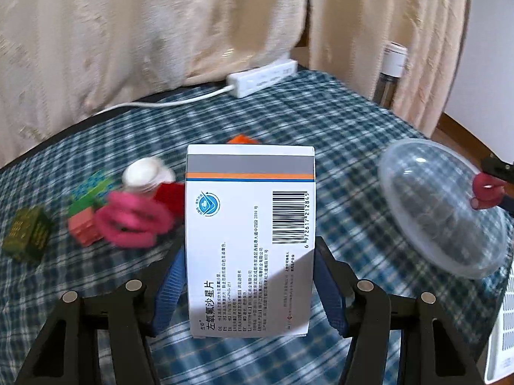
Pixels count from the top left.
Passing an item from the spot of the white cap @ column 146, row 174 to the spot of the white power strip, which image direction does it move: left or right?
Right.
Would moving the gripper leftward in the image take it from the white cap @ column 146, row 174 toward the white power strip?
No.
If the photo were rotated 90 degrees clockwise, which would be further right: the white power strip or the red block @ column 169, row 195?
The white power strip.
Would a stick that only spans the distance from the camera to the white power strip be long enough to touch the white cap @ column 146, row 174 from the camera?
Yes.
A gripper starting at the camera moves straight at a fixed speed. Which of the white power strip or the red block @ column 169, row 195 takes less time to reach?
The red block.
